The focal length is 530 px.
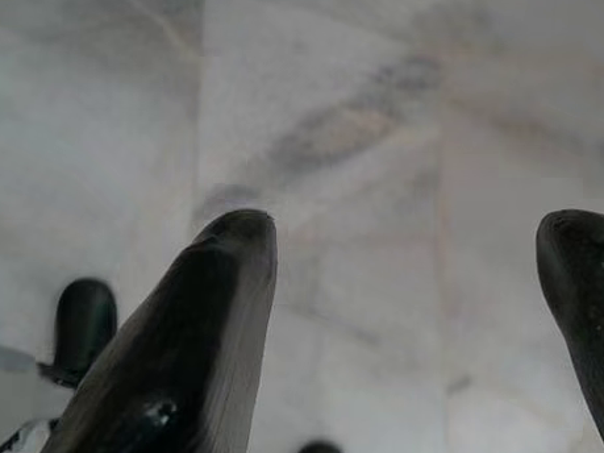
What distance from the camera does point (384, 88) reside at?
2.302 feet

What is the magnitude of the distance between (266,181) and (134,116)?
196mm

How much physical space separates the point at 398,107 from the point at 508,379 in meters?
0.38

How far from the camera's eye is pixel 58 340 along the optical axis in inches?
26.35

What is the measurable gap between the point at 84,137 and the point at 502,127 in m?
0.56

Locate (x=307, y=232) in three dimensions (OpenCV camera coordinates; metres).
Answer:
(0.007, 0.007, 0.686)

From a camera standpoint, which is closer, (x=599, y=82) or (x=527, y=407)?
(x=527, y=407)

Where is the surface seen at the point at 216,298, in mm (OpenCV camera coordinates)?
(-10, 9, 67)

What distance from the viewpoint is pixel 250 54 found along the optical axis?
0.71m

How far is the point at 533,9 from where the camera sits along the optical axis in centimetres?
76.4

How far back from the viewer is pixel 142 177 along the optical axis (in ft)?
2.30

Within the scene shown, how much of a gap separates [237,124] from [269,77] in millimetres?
78

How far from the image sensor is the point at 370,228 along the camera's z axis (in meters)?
0.68

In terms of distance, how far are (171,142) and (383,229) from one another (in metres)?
0.30

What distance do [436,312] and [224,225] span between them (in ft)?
2.04

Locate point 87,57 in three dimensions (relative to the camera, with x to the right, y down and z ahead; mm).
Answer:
(-290, -230, 722)

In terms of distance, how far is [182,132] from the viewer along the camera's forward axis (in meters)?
0.70

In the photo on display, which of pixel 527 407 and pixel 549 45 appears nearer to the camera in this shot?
pixel 527 407

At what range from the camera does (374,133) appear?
69.5 cm

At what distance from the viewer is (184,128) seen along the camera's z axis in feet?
2.31
